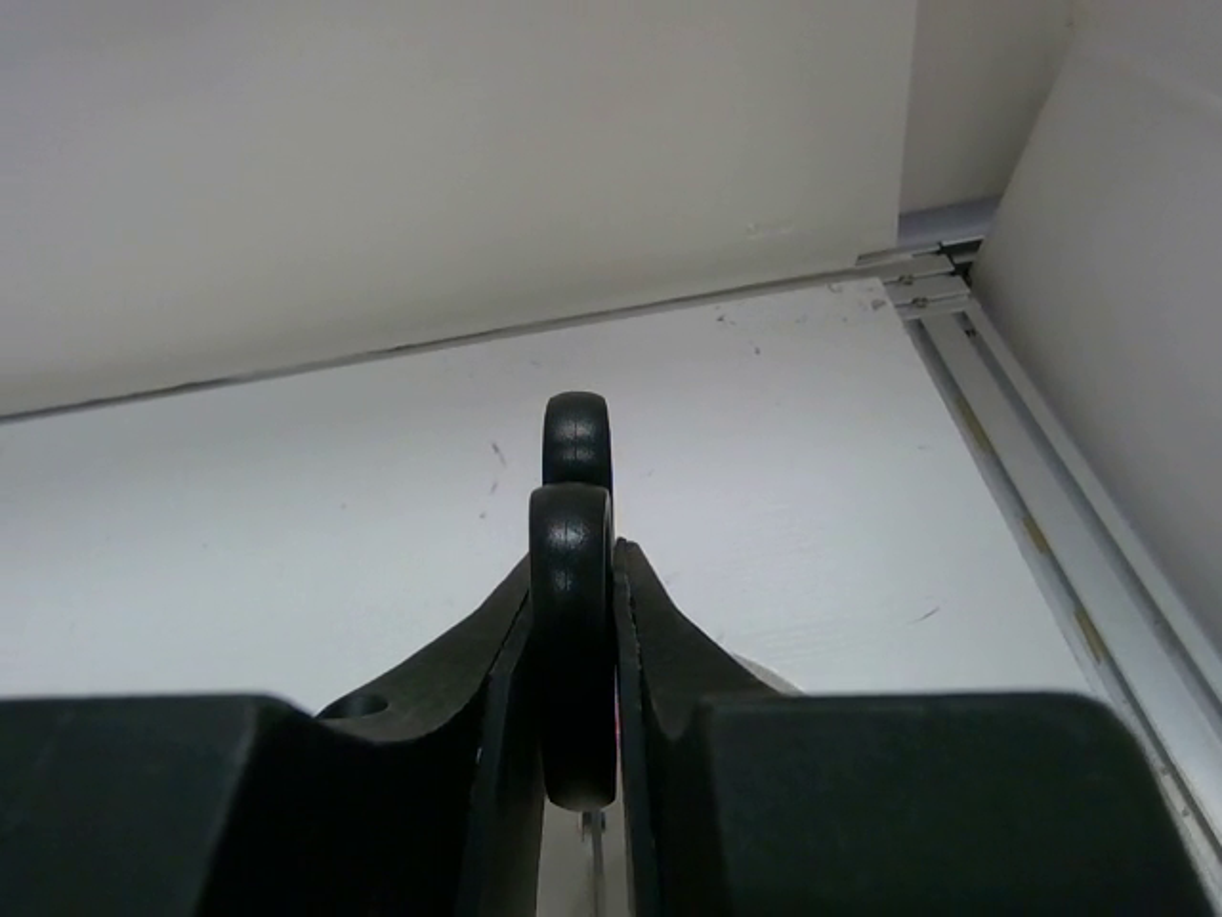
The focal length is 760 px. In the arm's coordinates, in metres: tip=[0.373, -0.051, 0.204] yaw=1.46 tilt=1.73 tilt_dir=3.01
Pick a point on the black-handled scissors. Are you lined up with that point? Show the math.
Black-handled scissors: at (573, 444)
Spot straight below the gripper: (696, 900)
Error right in the image ≈ 0.006 m, ignoring height (the point only appears left of the landing spot because of the viewpoint)
Error up in the image ≈ -0.012 m, ignoring height (the point only appears above the landing spot because of the viewpoint)
Image right, in the arm's axes = (cos(yaw), sin(yaw)) = (cos(1.46), sin(1.46)) = (0.111, 0.994)
Image up, in the arm's axes = (-sin(yaw), cos(yaw)) = (-0.994, 0.111)
Move = error right × image right + error up × image up = 0.006 × (0.111, 0.994) + (-0.012) × (-0.994, 0.111) = (0.013, 0.005) m
Target = tip + move = (0.373, -0.051) + (0.013, 0.005) = (0.386, -0.046) m
Distance to move = √(0.013² + 0.005²) = 0.014 m
Lined up (within 0.02 m)? 0.014 < 0.02, so yes
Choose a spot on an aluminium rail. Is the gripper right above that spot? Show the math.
Aluminium rail: at (1033, 501)
Spot straight below the gripper: (696, 900)
Error right in the image ≈ 0.185 m
Error up in the image ≈ 0.174 m
Image right, in the arm's axes = (cos(yaw), sin(yaw)) = (cos(1.46), sin(1.46)) = (0.111, 0.994)
Image up, in the arm's axes = (-sin(yaw), cos(yaw)) = (-0.994, 0.111)
Move = error right × image right + error up × image up = 0.185 × (0.111, 0.994) + 0.174 × (-0.994, 0.111) = (-0.152, 0.203) m
Target = tip + move = (0.373, -0.051) + (-0.152, 0.203) = (0.221, 0.152) m
Distance to move = √((-0.152)² + 0.203²) = 0.254 m
Lined up (within 0.02 m)? 0.254 ≥ 0.02, so no
